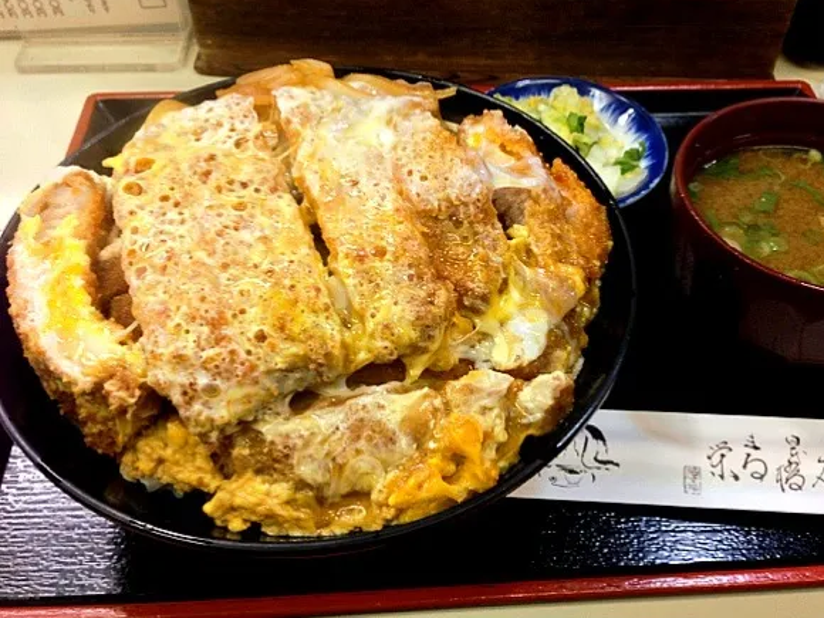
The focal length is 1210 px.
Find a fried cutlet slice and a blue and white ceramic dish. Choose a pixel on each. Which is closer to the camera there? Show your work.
Fried cutlet slice: pixel (220, 266), depth ≈ 40.2 cm
Blue and white ceramic dish: pixel (614, 118), depth ≈ 58.4 cm
Comparison: 40.2 < 58.4
Closer: fried cutlet slice
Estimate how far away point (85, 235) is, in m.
0.420
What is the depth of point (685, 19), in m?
0.614
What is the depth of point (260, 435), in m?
0.392
